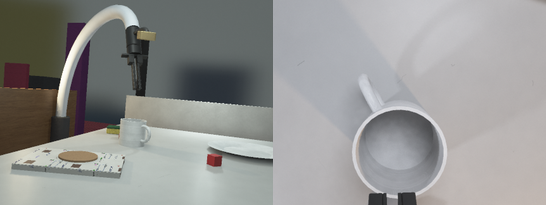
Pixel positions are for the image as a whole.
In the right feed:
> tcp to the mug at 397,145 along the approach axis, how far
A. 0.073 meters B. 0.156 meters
B
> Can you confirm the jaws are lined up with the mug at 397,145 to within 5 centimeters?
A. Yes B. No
B
